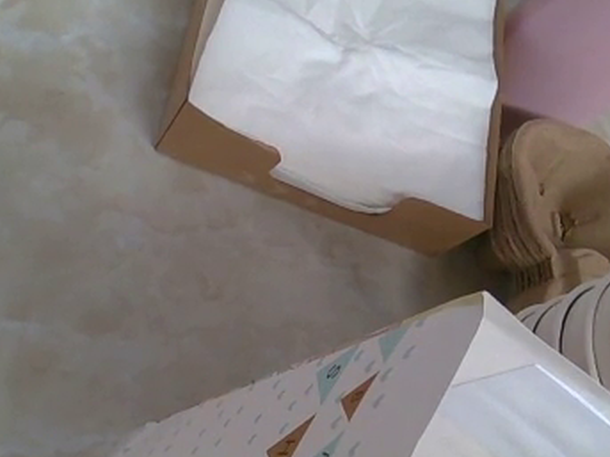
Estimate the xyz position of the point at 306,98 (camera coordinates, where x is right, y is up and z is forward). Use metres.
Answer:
(0.000, 0.078, 0.436)

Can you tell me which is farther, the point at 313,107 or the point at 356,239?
the point at 356,239

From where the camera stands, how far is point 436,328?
0.487 ft

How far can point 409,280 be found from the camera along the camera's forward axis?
0.475 m

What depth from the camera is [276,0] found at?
1.478 ft

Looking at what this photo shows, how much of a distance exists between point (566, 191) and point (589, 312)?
0.239 metres

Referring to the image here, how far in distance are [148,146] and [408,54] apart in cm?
18.3

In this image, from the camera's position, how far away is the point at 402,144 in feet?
1.484

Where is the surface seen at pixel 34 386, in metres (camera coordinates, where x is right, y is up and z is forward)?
(-0.137, -0.080, 0.340)

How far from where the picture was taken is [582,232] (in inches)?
19.69

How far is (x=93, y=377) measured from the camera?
1.165 feet

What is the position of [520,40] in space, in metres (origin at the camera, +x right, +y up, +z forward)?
(0.152, 0.133, 0.525)

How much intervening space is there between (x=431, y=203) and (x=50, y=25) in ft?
0.828

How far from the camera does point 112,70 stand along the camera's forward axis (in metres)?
0.430

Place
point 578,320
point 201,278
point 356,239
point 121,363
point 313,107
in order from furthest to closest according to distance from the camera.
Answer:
1. point 356,239
2. point 313,107
3. point 201,278
4. point 121,363
5. point 578,320

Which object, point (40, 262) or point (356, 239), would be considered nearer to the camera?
point (40, 262)

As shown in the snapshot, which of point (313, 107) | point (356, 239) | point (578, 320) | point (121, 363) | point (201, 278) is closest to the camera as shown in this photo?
point (578, 320)

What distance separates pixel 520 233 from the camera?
444mm

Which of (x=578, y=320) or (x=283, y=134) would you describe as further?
(x=283, y=134)

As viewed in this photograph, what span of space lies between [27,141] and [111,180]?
0.051m

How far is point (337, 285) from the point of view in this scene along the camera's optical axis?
44.7 centimetres

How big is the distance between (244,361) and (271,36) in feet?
0.642

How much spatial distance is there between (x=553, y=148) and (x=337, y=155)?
15.5 centimetres
